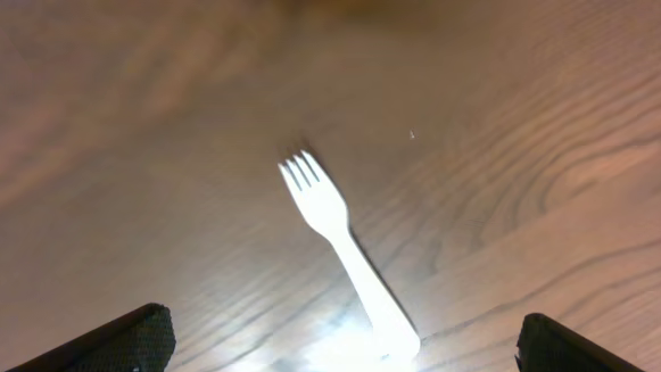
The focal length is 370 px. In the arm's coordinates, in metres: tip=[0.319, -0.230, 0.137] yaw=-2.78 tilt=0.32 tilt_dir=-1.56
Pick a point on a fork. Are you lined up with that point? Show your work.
Fork: pixel (316, 195)
Spot straight below the gripper: (318, 226)
Offset right in the picture ≈ -0.001 m
Offset up in the picture ≈ 0.021 m
Picture right, in the arm's axes = (cos(yaw), sin(yaw)) = (cos(-2.78), sin(-2.78)) = (-0.935, -0.354)
Picture up, in the arm's axes = (-sin(yaw), cos(yaw)) = (0.354, -0.935)
Move = offset right · picture right + offset up · picture up = -0.001 · (-0.935, -0.354) + 0.021 · (0.354, -0.935) = (0.008, -0.019) m
New position = tip + move = (0.319, -0.230) + (0.008, -0.019) = (0.327, -0.249) m
Distance to move = √(0.008² + (-0.019)²) = 0.021 m
Lined up (within 0.02 m)? 0.021 ≥ 0.02, so no
